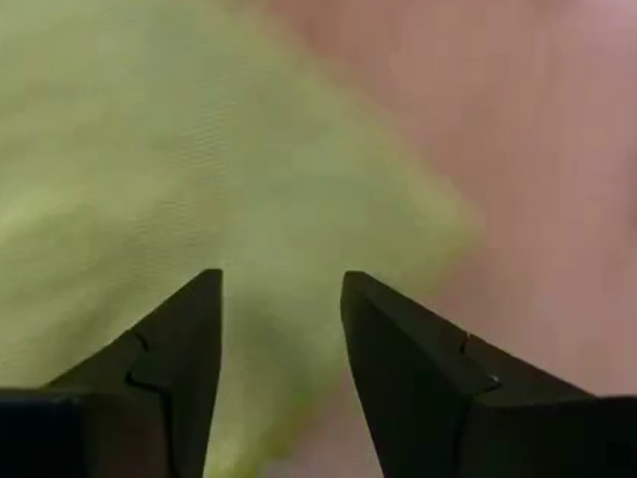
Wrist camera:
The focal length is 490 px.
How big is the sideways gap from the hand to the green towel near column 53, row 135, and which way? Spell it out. two inches left
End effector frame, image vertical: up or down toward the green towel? up
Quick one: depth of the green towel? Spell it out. four inches
